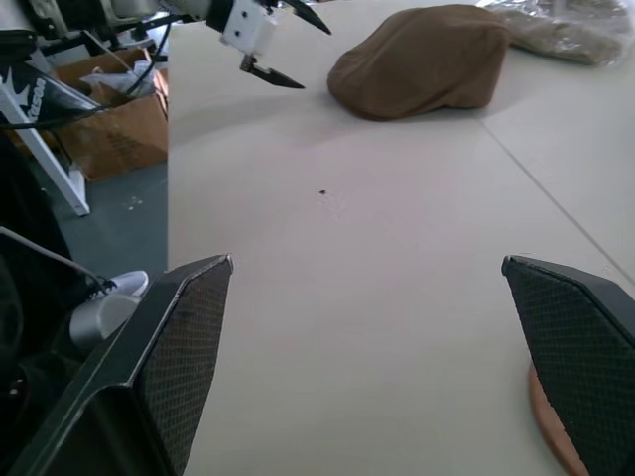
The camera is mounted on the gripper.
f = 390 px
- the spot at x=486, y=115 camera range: 0.503 m
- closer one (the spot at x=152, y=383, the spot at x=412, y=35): the spot at x=152, y=383
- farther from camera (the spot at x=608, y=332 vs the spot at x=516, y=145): the spot at x=516, y=145
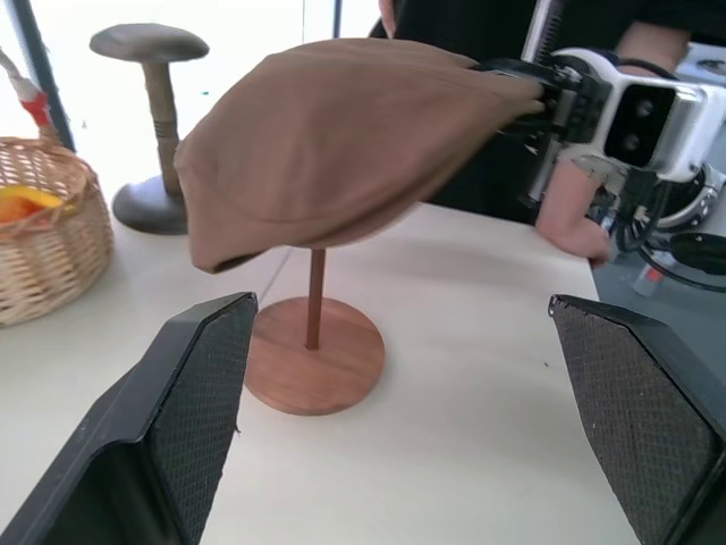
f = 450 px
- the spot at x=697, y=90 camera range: 0.210 m
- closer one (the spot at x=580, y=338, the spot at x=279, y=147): the spot at x=580, y=338
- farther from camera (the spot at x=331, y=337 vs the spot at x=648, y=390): the spot at x=331, y=337
